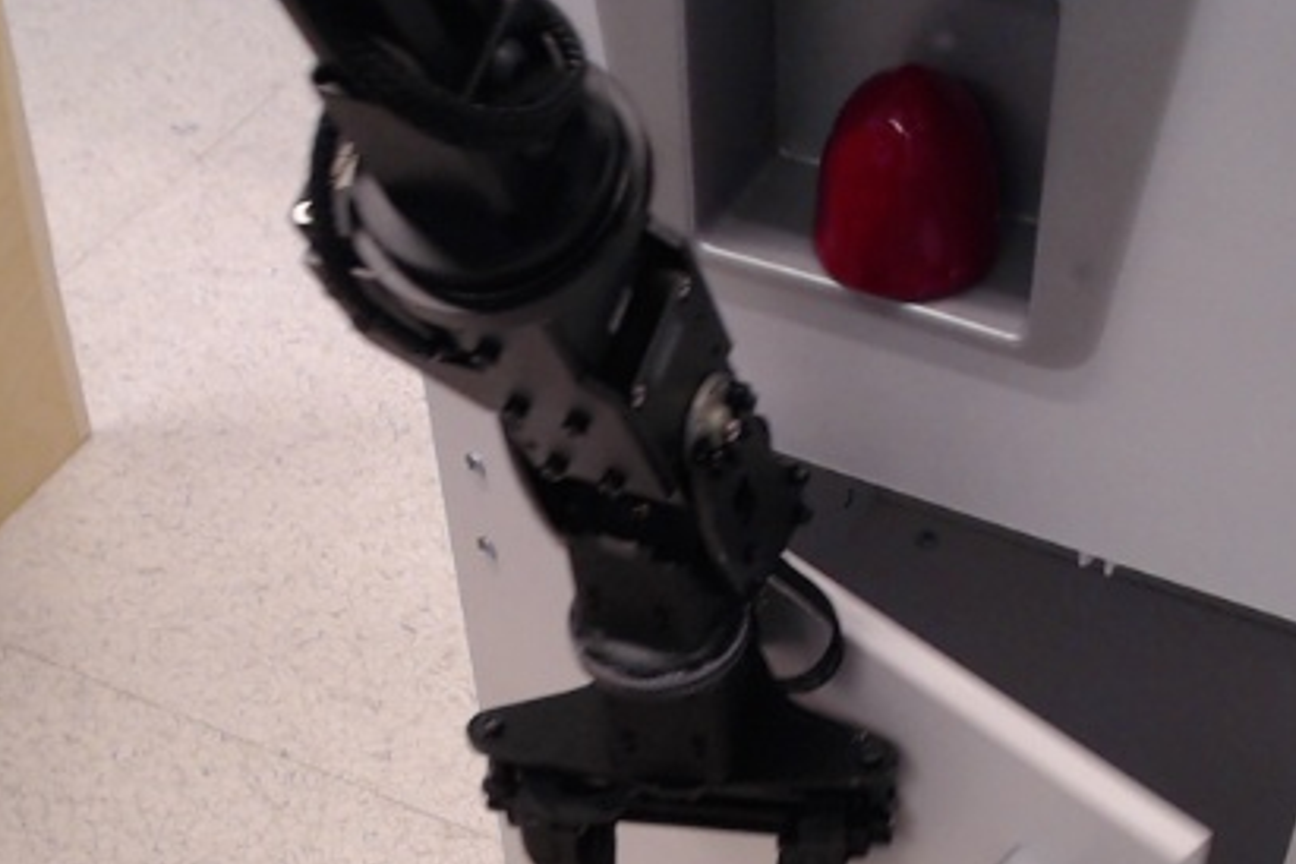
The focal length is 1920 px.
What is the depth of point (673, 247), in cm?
33.3
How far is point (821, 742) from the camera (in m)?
0.450
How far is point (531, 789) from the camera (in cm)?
46.6
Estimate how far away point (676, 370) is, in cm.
34.2
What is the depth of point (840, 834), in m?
0.451
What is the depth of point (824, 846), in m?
0.451
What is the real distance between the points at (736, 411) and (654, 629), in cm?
5.7
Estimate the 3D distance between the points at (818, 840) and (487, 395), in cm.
15.7
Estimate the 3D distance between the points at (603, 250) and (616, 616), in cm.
12.2
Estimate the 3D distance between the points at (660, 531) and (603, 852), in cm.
13.9
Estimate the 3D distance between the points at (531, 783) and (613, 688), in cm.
6.5
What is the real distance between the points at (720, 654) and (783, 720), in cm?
4.9
